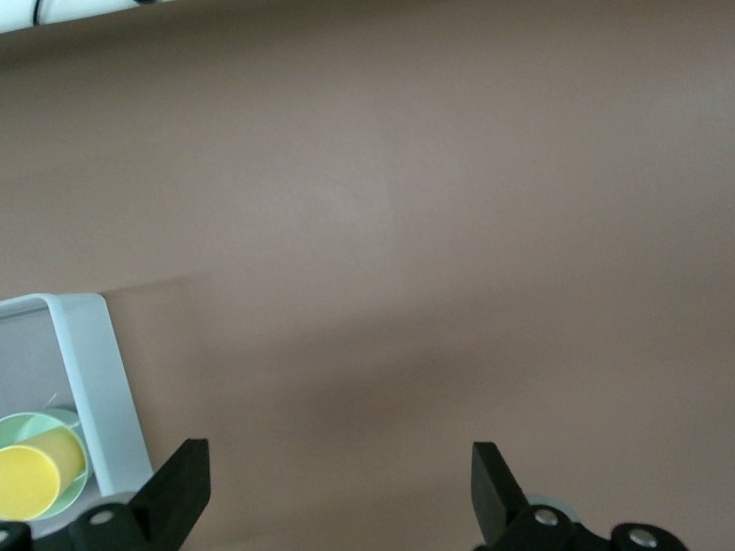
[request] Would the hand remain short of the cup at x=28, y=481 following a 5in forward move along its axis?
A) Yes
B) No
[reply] A) Yes
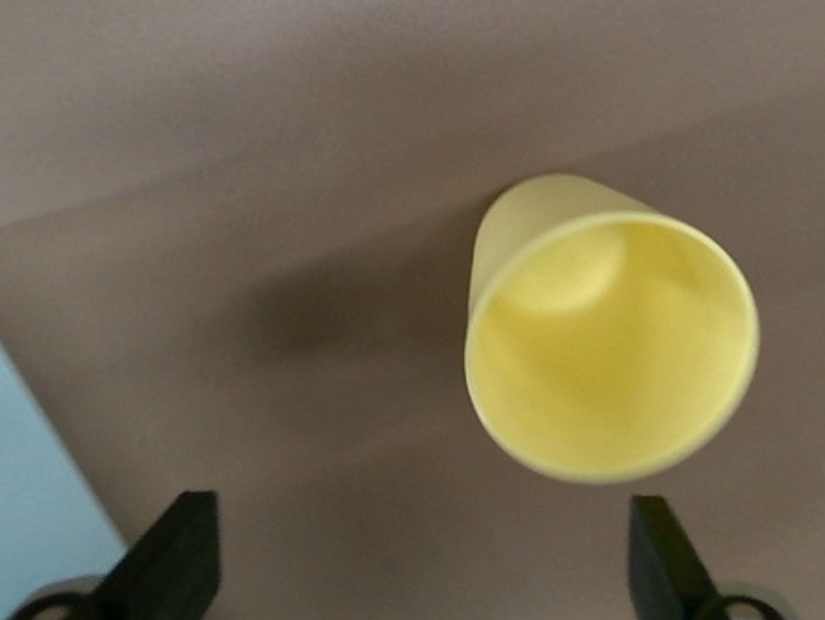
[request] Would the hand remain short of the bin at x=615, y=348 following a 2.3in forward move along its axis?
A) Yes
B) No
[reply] A) Yes
